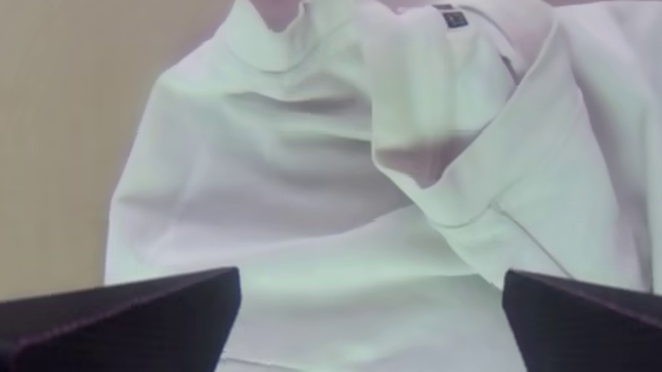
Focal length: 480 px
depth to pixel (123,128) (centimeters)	21.9
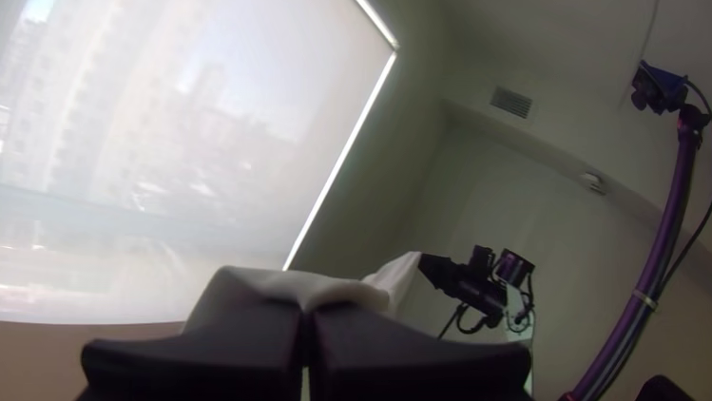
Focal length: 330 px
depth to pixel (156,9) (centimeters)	59.2
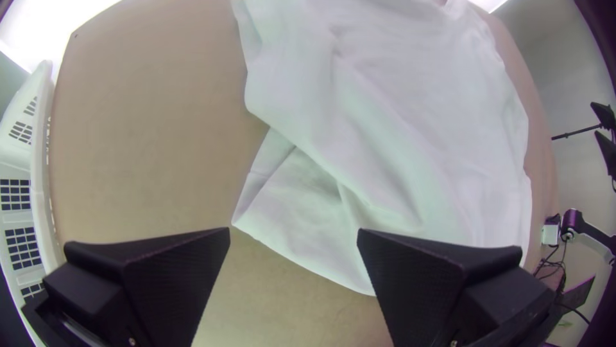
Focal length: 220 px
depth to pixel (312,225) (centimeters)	19.1
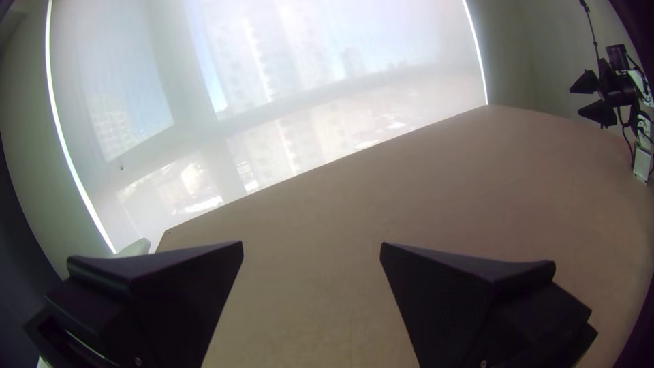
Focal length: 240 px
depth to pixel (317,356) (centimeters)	14.9
